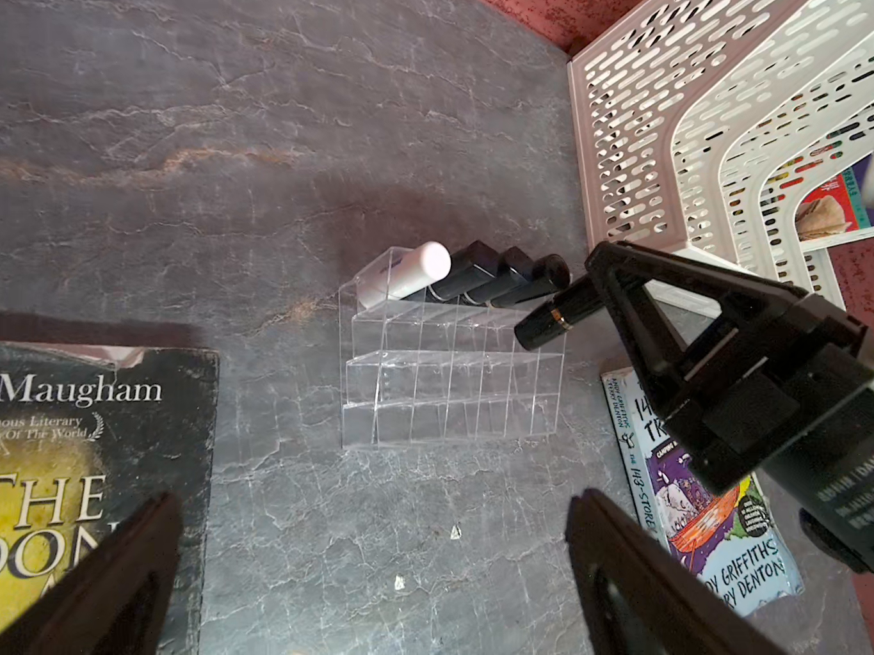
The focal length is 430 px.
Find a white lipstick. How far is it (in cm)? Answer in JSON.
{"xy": [413, 273], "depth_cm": 21.0}
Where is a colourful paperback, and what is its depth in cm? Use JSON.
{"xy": [709, 518], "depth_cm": 36.9}
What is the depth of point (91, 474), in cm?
18.3
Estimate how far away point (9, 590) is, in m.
0.163
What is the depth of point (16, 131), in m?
0.221
